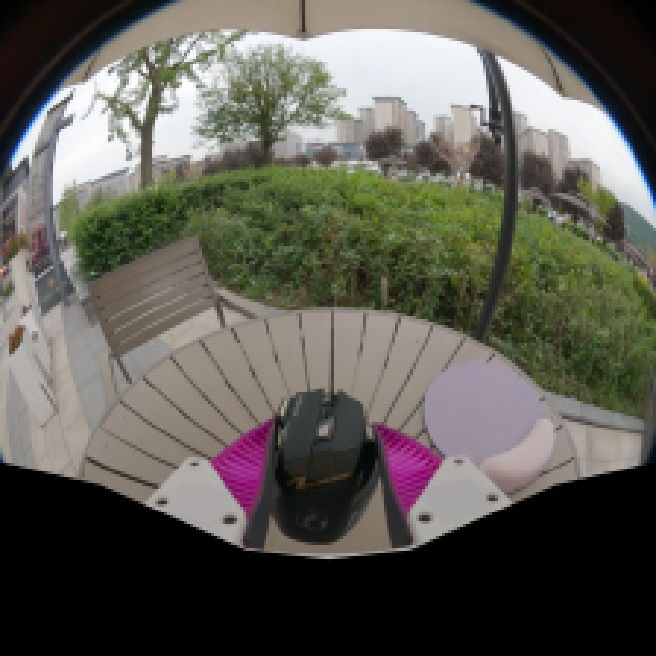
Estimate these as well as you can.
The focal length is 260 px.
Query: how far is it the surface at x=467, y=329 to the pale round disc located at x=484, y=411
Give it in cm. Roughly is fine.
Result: 135 centimeters
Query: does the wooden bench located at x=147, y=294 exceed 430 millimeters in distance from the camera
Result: yes
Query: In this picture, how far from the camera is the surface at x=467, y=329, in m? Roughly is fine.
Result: 1.49 meters
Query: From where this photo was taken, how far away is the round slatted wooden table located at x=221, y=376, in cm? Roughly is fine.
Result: 41 centimeters
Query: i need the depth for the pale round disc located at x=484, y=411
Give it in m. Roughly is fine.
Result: 0.32 meters
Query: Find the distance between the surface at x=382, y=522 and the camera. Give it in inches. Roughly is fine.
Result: 8 inches
